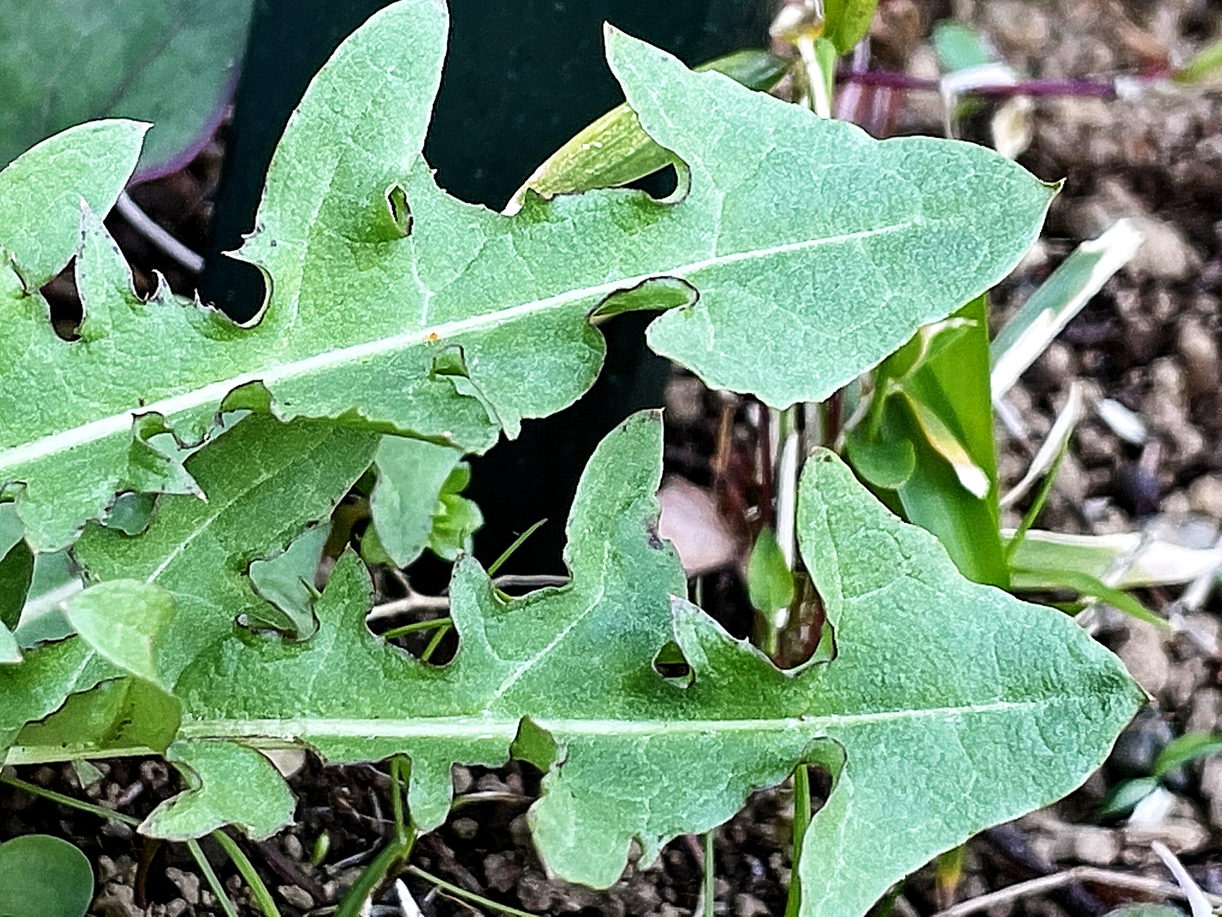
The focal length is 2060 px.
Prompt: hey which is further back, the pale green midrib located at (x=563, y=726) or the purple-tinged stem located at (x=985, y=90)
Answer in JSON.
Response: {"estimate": "purple-tinged stem"}

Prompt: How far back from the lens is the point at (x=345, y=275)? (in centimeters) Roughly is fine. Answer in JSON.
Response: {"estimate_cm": 20}

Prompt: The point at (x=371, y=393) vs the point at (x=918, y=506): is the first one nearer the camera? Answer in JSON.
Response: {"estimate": true}

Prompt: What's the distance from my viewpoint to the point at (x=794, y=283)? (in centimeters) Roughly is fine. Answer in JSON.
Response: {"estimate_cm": 19}

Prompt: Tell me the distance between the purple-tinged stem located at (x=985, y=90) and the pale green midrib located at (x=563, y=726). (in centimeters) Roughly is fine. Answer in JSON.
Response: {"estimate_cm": 14}

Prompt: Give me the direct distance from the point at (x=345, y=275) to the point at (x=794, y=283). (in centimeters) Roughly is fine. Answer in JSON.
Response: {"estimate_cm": 4}

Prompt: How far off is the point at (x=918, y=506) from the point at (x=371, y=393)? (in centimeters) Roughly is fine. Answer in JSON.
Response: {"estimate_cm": 8}

